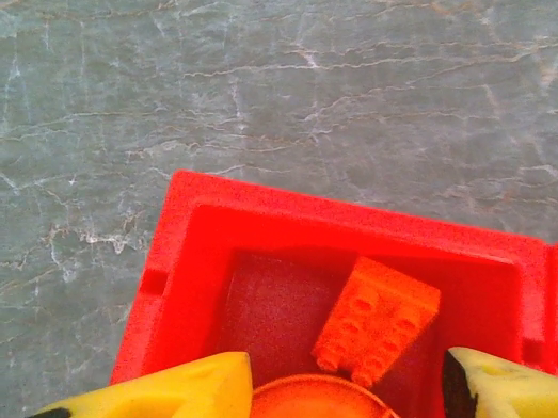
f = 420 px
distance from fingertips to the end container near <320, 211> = 0.051 meters.
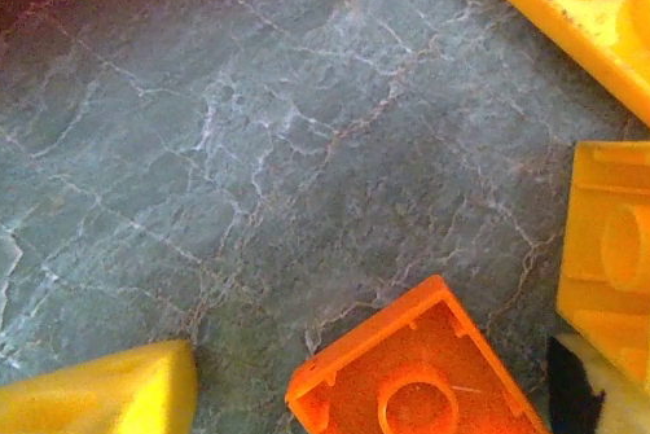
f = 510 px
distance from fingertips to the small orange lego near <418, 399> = 0.012 meters.
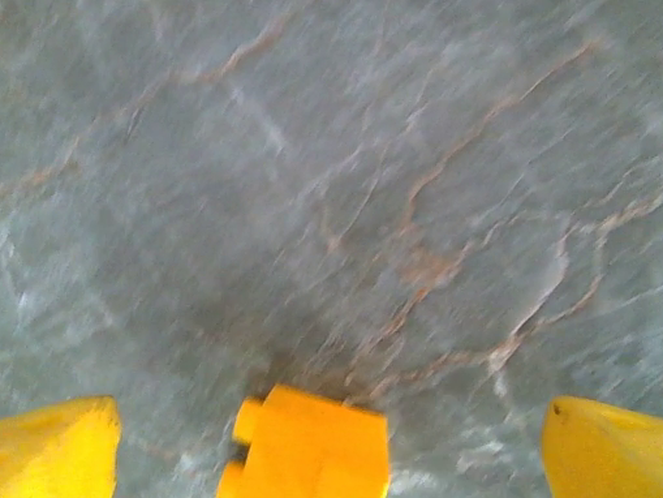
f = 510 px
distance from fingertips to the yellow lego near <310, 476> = 0.013 meters.
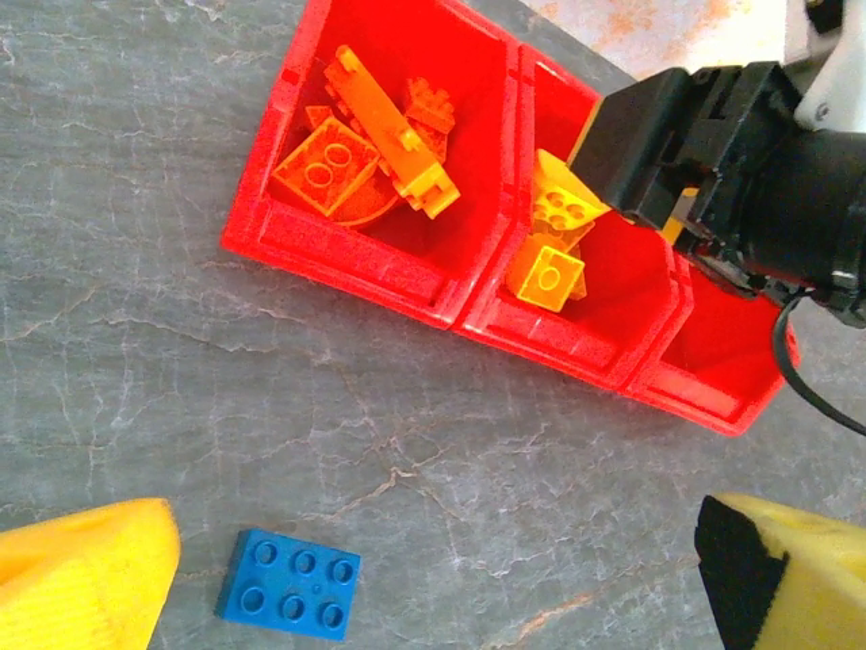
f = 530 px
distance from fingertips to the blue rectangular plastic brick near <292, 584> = 0.137 meters.
